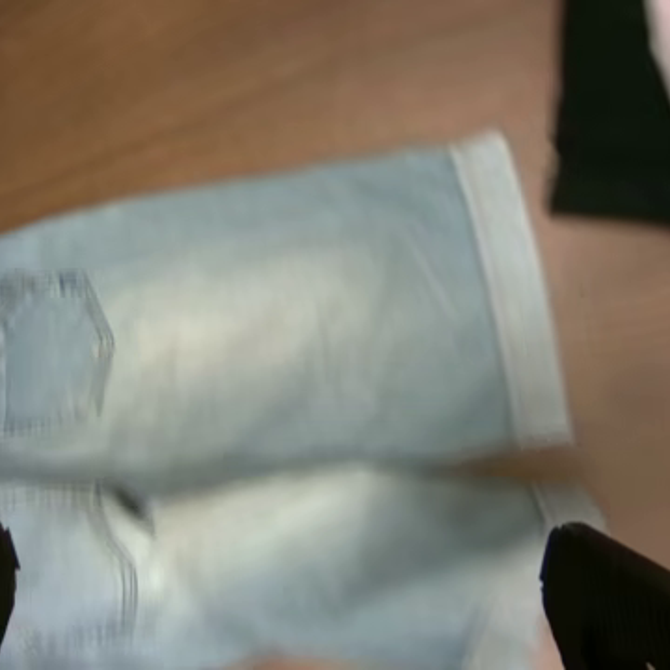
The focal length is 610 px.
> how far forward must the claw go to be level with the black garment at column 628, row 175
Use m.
Close to 0.311 m.
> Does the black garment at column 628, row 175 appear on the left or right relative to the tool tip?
Right, that's it.
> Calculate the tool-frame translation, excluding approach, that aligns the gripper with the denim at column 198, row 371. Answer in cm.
Go 6.3 cm left and 14.7 cm down.
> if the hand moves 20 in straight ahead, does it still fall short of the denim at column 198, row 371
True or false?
false
